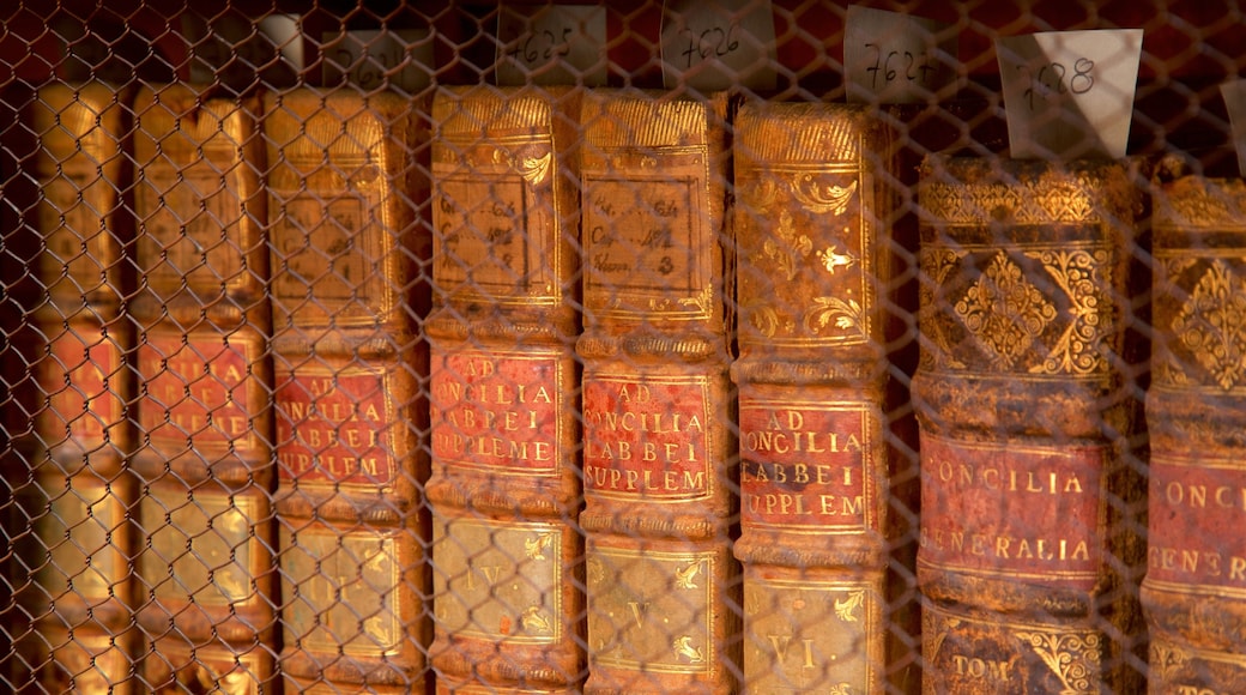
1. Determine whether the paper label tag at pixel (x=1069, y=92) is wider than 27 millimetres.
Yes.
